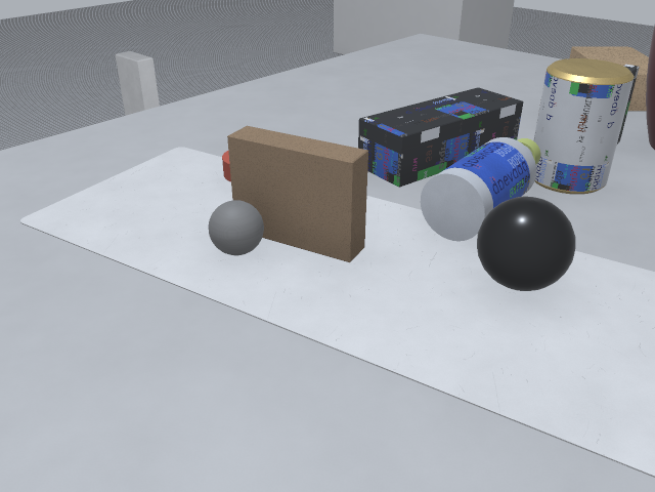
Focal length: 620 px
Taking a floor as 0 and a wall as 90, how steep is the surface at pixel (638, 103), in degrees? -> 90°
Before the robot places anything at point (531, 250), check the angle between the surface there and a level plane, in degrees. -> 67°
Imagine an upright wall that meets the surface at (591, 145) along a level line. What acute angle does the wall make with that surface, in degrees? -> 0°
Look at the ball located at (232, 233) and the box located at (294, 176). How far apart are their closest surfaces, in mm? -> 5 millimeters
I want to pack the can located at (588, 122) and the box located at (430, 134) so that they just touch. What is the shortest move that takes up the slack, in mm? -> 48 millimeters
